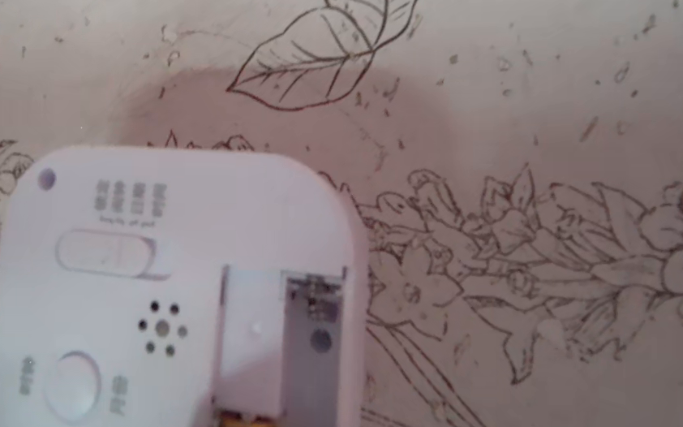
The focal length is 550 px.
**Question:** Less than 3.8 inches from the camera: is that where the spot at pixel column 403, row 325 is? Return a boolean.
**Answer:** False

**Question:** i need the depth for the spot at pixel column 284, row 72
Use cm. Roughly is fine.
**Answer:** 15

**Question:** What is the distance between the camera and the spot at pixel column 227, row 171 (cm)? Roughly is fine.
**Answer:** 10

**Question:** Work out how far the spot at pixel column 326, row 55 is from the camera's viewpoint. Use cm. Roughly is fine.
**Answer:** 15

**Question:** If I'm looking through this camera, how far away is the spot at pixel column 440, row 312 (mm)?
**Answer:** 144

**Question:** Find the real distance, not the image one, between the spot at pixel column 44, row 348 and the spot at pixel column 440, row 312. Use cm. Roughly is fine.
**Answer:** 9

